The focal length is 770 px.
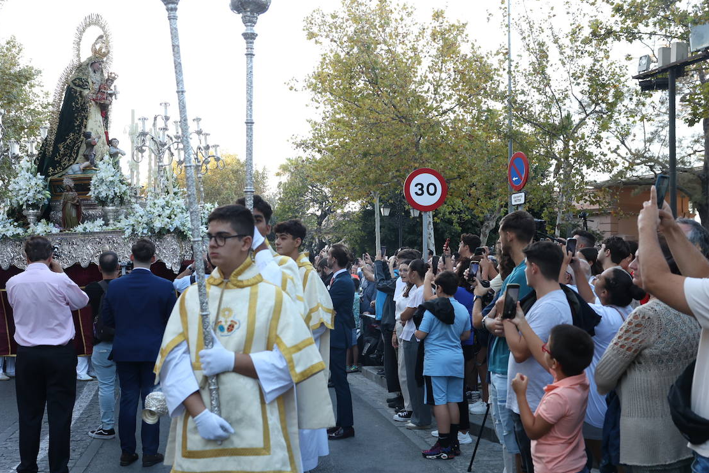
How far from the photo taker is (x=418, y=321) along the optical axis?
7416 millimetres

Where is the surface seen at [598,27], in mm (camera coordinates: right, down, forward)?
(4677, -4014, 14763)

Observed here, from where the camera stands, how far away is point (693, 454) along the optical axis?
12.5 ft

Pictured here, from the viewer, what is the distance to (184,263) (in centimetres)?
1417

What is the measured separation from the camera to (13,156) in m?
15.2

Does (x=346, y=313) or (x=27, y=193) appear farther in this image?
(x=27, y=193)

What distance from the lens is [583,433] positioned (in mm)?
5011

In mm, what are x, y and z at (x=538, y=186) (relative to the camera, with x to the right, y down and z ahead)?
(5771, -1556, 24015)

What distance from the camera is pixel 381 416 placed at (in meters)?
8.98

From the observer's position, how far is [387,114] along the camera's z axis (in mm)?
27002

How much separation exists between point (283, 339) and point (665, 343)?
1889 mm

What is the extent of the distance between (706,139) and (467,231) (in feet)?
66.9

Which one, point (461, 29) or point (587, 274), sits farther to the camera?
point (461, 29)

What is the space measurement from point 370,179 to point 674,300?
26.1m

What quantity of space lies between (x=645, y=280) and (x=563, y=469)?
1445 mm

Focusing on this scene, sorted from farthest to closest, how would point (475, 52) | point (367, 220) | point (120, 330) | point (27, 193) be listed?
point (367, 220) → point (475, 52) → point (27, 193) → point (120, 330)

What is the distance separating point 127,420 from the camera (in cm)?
686

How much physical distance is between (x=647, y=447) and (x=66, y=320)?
4.65m

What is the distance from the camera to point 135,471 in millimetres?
6650

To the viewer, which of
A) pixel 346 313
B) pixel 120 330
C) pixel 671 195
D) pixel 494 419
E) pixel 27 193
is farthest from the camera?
pixel 27 193

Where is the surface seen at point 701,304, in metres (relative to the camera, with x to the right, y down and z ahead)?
(1.30, 0.26, 2.85)

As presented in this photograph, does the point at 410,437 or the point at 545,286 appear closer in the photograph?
the point at 545,286

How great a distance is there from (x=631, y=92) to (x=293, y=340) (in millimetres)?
20127
